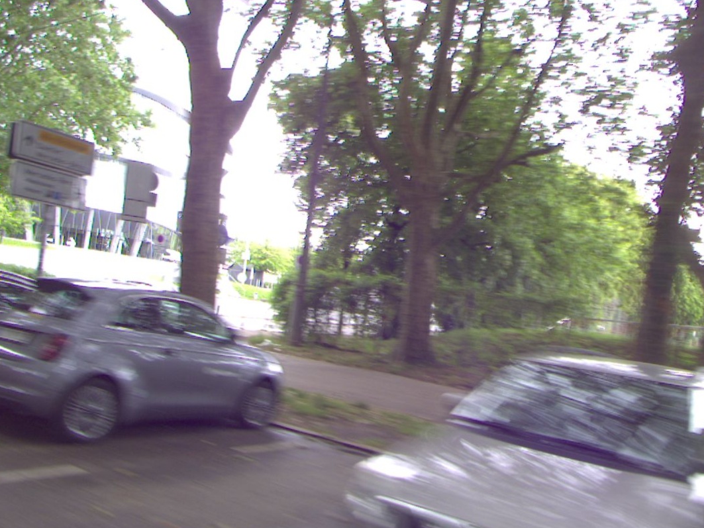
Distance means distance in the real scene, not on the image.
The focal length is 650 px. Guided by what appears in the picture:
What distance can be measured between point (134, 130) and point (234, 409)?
30.9 m

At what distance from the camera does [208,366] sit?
7.34 m

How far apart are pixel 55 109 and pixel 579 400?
29631 mm

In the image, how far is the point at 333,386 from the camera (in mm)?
12498

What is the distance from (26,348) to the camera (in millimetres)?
6202

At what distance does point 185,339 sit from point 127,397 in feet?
3.10

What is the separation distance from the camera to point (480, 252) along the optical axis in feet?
85.2

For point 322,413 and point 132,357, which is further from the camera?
point 322,413

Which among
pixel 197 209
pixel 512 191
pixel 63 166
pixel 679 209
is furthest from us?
pixel 512 191

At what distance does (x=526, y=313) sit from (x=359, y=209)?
8.55 meters

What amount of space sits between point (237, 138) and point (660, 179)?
22.3ft

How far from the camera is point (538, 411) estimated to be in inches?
179

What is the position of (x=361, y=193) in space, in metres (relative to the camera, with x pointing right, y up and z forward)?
(0.37, 2.42, 23.80)

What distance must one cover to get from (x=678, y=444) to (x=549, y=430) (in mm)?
873

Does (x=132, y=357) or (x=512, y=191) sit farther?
(x=512, y=191)

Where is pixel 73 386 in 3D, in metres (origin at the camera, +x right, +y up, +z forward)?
(-2.52, -1.08, 6.08)

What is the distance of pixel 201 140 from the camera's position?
1057 centimetres

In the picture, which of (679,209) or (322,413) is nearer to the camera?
(679,209)

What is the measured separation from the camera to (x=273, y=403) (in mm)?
8220

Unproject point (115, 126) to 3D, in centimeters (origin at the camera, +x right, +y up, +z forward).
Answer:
(-1251, 696, 3641)

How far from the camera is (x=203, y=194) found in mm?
10505

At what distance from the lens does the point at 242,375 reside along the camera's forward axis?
7.79 m

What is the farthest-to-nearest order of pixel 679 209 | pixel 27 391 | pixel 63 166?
1. pixel 63 166
2. pixel 679 209
3. pixel 27 391
